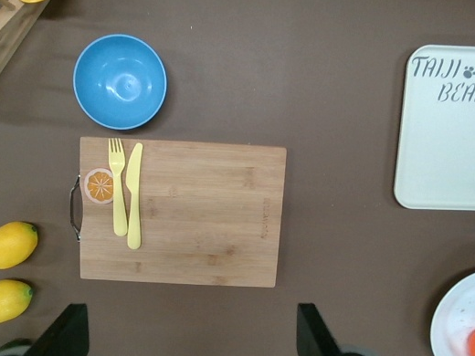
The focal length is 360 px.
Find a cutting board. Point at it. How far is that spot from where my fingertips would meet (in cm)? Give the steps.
Where the fingertips would meet: at (193, 311), depth ≈ 16.4 cm
Cutting board: at (211, 196), depth ≈ 57.8 cm
Ahead = object depth - fingertip depth = 57.8 - 16.4 = 41.4 cm
Right of the fingertips ≈ 0.3 cm
Down from the fingertips ≈ -3.1 cm
Straight-line distance = √(ahead² + right² + down²) = √(41.4² + 0.3² + (-3.1)²) = 41.5 cm
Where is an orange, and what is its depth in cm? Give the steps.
Pixel: (98, 184)
Edge pixels: (98, 168), (98, 203)
Apparent size = 203 - 168 = 35 px
Actual size ≈ 5.6 cm
Depth = focal length × actual size / apparent size = 360 × 5.6 / 35 = 57.6 cm
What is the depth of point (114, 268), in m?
0.593
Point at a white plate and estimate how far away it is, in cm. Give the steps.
Pixel: (451, 151)
Edge pixels: (449, 209), (453, 47)
Apparent size = √((453 - 449)² + (209 - 47)²) = 162 px
Actual size ≈ 26.9 cm
Depth = focal length × actual size / apparent size = 360 × 26.9 / 162 = 59.8 cm
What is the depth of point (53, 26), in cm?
55.0
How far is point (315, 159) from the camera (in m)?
0.588
